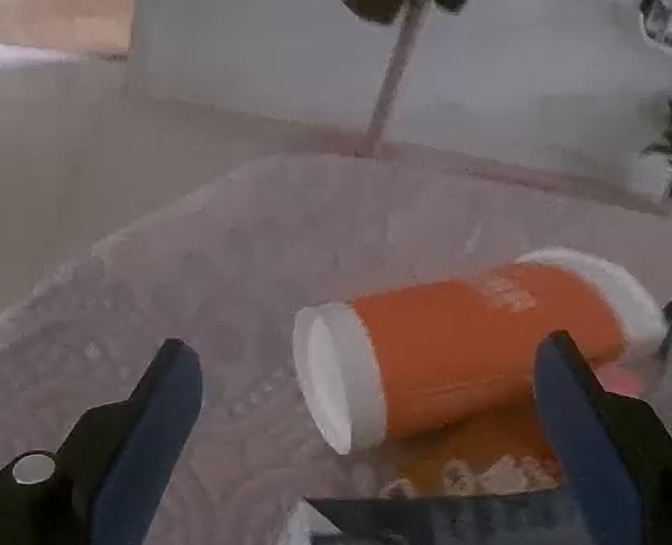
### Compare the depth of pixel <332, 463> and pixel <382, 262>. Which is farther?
pixel <382, 262>

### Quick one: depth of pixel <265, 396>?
231 mm

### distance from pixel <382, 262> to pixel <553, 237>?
123 mm

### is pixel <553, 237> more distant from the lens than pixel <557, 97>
no

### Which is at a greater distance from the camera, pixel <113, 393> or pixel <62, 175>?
pixel <62, 175>

